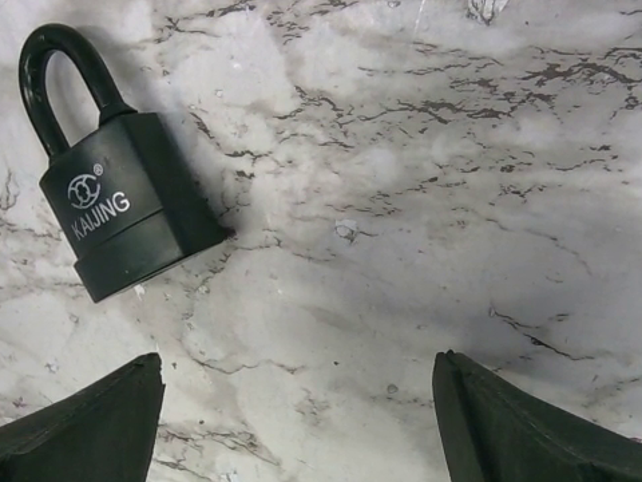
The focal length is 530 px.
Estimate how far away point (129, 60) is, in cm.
17.2
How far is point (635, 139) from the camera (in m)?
0.12
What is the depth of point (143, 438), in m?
0.13
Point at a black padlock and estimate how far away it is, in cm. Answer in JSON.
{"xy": [131, 210], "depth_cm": 16.3}
